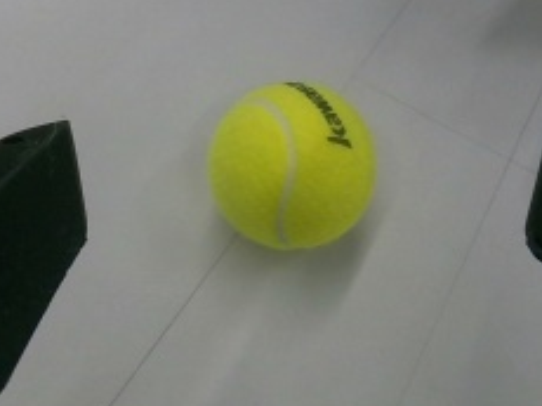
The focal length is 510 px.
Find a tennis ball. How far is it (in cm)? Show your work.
Location: (293, 147)
Opposite edges: (291, 83), (291, 249)
Apparent span = 249 - 83 = 166 px
Actual span ≈ 6.2 cm
Distance from the camera = focal length * actual span / apparent span = 510 * 6.2 / 166 = 19.0 cm
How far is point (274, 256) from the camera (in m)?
0.22
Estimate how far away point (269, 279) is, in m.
0.22
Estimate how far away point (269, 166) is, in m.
0.18
